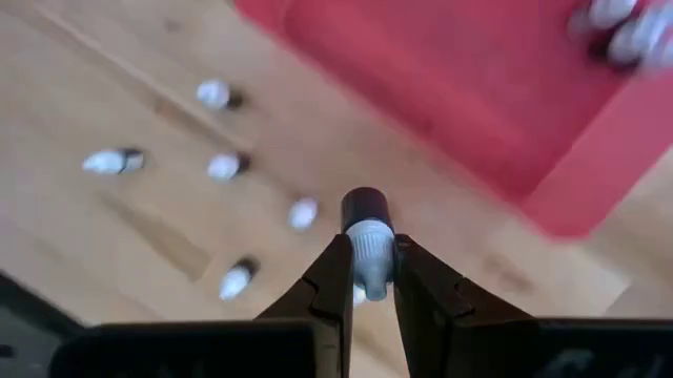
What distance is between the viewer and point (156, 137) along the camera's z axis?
0.28m

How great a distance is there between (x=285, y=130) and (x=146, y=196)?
13.5 cm

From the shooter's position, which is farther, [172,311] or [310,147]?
[172,311]

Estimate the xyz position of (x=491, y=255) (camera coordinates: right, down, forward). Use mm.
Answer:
(121, 52, 272)

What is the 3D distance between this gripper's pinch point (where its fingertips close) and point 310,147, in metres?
0.17

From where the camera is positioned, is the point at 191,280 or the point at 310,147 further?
the point at 191,280

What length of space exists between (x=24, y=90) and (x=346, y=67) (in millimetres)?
270

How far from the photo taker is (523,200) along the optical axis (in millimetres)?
261

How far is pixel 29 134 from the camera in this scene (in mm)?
290

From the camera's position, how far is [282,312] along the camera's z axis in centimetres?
6.1

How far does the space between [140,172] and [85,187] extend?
0.05 metres

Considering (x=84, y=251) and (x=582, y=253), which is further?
(x=84, y=251)

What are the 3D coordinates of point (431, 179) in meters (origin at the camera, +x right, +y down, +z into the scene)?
(0.071, -0.009, 0.267)

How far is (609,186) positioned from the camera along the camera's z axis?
0.20m

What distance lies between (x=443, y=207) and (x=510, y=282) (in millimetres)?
84

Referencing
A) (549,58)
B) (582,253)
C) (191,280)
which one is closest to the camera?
(549,58)

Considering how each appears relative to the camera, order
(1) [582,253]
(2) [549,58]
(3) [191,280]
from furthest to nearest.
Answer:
(3) [191,280] > (1) [582,253] > (2) [549,58]

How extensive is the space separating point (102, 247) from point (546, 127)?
38.3 centimetres

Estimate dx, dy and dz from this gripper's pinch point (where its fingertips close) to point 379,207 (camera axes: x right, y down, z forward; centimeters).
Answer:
(0.3, -1.3, 1.3)

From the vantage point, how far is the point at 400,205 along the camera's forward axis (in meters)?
0.27

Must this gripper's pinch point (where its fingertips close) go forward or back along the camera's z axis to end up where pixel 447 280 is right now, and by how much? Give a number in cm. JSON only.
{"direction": "back", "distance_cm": 3.6}

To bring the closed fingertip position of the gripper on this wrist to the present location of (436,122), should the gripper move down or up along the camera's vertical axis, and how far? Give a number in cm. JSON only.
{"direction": "up", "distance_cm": 7.1}

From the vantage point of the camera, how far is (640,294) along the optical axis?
0.27 meters

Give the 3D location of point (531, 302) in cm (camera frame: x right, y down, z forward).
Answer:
(15.5, 9.1, 27.6)

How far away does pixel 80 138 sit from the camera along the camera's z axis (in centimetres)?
28.6

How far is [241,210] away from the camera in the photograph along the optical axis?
28.6cm

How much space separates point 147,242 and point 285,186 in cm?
13.6
